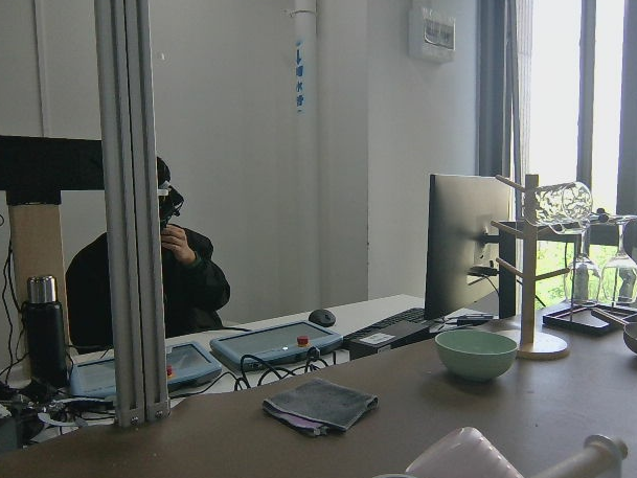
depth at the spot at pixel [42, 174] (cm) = 112.0
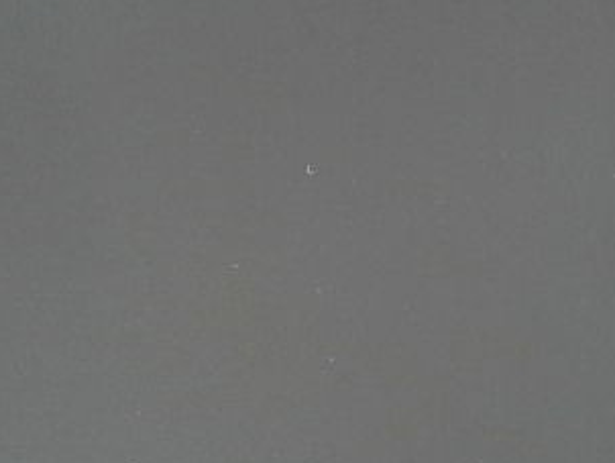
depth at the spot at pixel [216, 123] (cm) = 33.2
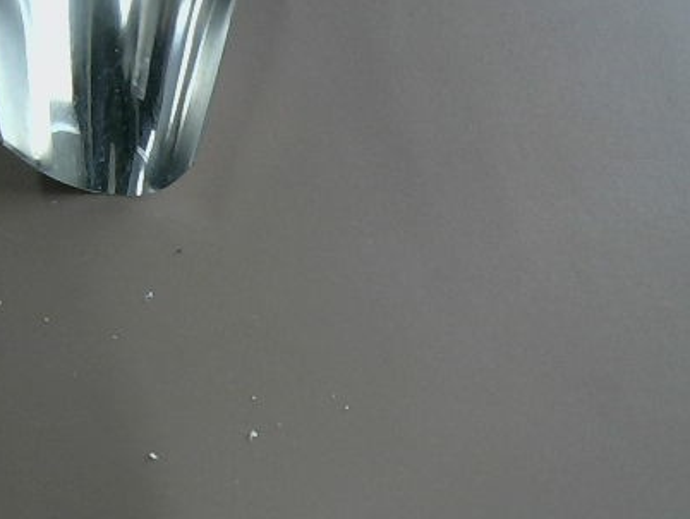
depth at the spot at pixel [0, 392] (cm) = 30.6
